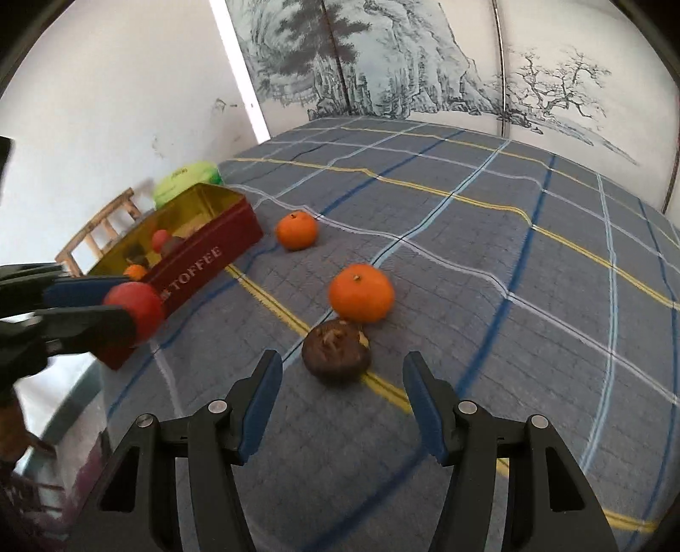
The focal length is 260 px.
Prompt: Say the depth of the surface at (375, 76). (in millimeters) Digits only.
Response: 581

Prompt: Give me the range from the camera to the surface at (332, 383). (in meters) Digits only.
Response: 0.148

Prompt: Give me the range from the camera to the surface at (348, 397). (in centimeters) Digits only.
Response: 14.0

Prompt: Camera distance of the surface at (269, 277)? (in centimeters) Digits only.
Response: 22.2

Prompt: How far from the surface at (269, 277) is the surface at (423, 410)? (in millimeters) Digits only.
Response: 177

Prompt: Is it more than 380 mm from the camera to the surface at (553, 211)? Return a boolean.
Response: false

